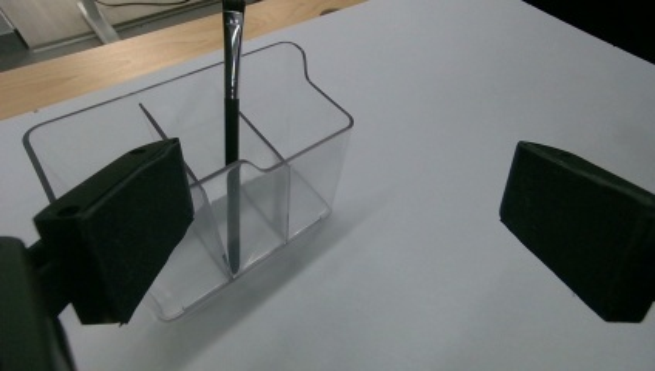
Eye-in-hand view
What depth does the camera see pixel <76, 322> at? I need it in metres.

0.182 metres.

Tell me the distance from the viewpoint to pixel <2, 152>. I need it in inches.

9.5 inches.

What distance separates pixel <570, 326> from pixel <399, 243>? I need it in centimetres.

11.5 centimetres.

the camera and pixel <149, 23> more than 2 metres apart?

Nope.

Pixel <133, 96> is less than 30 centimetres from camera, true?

Yep.

